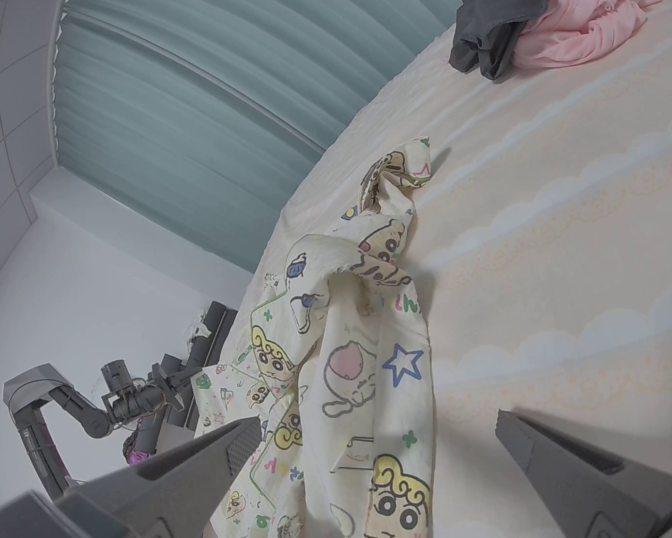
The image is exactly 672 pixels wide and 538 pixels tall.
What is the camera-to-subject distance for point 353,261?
0.460ft

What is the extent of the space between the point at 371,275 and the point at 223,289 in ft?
8.653

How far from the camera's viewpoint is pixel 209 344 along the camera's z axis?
2179 millimetres

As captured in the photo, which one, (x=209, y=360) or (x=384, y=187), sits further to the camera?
(x=209, y=360)

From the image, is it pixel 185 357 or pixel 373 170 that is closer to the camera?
pixel 373 170

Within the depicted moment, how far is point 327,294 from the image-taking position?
0.473ft

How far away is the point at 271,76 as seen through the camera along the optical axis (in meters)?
1.221

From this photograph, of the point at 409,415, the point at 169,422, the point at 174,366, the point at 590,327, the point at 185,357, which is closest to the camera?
the point at 590,327

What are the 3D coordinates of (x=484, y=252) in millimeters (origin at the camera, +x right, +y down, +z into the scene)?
(84, -11, 127)

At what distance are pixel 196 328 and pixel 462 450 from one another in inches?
102.65

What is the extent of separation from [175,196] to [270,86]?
4.367 ft

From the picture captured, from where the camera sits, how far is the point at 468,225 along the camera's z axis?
149mm

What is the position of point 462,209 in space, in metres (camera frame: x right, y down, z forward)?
(0.088, -0.044, 0.161)

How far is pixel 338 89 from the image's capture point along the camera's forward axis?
1.230m

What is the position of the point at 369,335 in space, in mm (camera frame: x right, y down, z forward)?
(20, 40, 148)

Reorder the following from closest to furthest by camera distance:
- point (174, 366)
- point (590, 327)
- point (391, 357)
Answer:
point (590, 327) < point (391, 357) < point (174, 366)

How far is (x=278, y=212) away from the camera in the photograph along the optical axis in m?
2.002

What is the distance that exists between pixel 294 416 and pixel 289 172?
1.730m

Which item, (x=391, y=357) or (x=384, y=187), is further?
(x=384, y=187)

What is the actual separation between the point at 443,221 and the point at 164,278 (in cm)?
272.4

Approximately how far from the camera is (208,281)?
8.025 ft

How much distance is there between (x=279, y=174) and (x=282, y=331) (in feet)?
5.729

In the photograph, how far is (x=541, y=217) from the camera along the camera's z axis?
10.3cm
